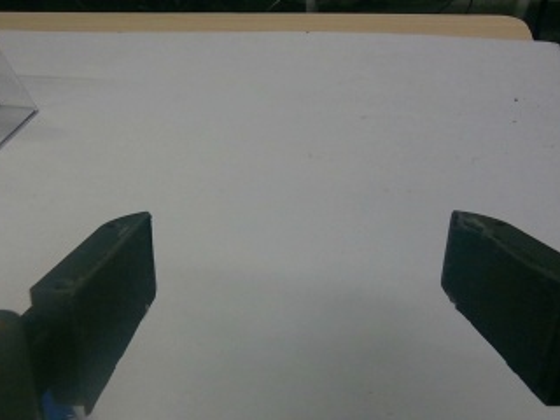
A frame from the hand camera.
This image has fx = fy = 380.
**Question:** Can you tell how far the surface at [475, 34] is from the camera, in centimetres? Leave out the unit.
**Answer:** 35.7

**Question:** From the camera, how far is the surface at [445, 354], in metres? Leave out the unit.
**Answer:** 0.155

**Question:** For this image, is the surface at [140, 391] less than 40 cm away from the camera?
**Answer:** Yes.

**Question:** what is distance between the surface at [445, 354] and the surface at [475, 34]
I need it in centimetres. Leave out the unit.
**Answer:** 32.0

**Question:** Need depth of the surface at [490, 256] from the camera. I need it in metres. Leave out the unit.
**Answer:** 0.082

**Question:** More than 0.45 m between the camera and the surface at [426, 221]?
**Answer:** No.

